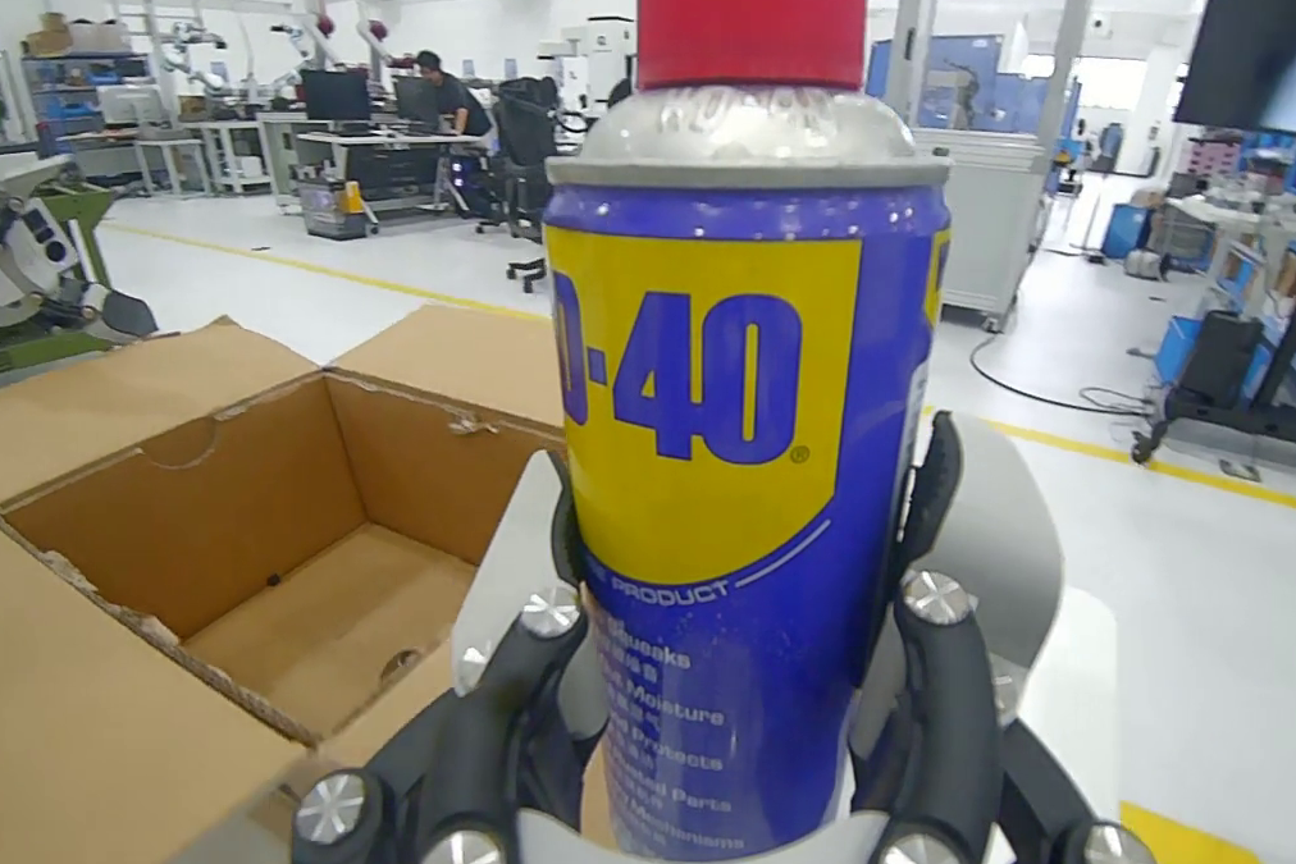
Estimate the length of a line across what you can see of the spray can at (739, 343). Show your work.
Actual size ≈ 5.4 cm
Edge pixels: (559, 348), (931, 339)
Apparent size = √((931 − 559)² + (348 − 339)²) = 372 px
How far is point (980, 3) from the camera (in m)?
3.20
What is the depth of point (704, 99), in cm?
7.4
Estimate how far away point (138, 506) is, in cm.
38.7
